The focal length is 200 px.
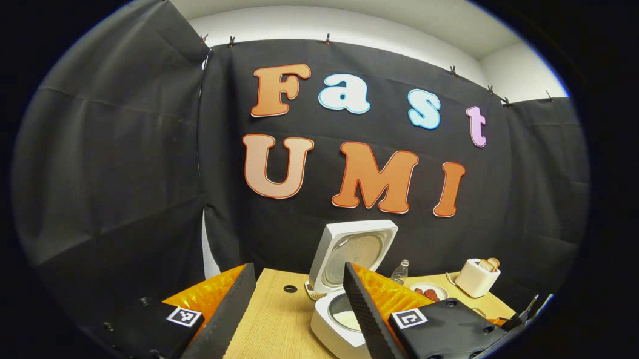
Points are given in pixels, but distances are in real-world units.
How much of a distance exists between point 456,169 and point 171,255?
135.6cm

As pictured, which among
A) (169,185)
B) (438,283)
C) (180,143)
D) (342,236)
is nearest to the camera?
(342,236)

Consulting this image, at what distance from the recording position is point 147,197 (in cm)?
43.6

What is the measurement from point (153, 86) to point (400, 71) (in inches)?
41.85

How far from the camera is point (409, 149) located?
2.586 feet

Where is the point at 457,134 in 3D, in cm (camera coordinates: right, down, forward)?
(71.2, -26.8, 78.1)

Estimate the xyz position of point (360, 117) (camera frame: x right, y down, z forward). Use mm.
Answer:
(181, -304, 784)

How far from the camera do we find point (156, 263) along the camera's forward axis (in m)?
0.444

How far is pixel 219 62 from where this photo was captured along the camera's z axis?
75.6cm

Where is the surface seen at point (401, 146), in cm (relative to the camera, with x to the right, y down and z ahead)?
(36.3, -16.4, 78.8)

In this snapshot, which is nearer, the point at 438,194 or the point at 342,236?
the point at 342,236

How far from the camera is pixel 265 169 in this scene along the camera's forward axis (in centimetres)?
82.1

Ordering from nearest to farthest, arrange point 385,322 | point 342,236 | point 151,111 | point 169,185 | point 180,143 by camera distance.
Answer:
point 385,322 → point 342,236 → point 151,111 → point 169,185 → point 180,143

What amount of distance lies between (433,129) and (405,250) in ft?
2.180

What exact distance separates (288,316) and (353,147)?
29.96 inches

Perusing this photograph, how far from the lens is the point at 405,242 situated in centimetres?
81.9

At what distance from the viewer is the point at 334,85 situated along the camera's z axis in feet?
2.550

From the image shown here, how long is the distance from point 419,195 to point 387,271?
17.72 inches

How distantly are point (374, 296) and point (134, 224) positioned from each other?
645 mm

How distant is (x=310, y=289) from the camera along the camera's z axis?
660 mm

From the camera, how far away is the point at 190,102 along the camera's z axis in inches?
26.66

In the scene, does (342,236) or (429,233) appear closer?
(342,236)
